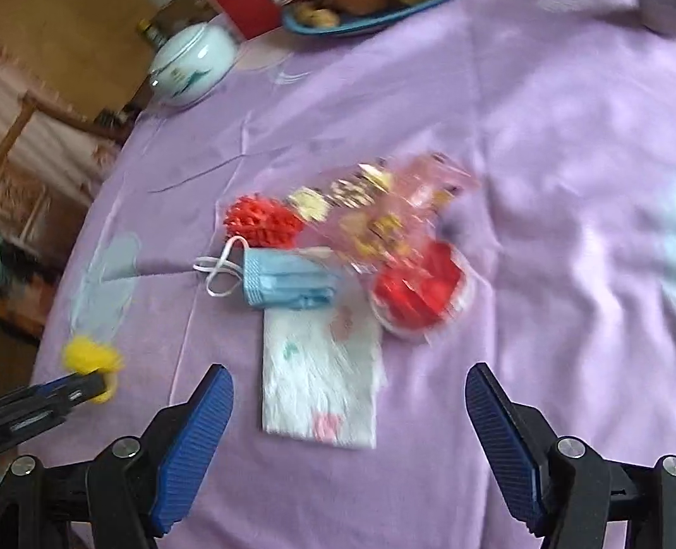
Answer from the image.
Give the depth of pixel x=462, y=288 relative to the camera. Approx. 190 mm
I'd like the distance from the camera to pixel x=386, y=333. Approx. 230 mm
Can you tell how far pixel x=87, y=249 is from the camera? Approx. 464 mm
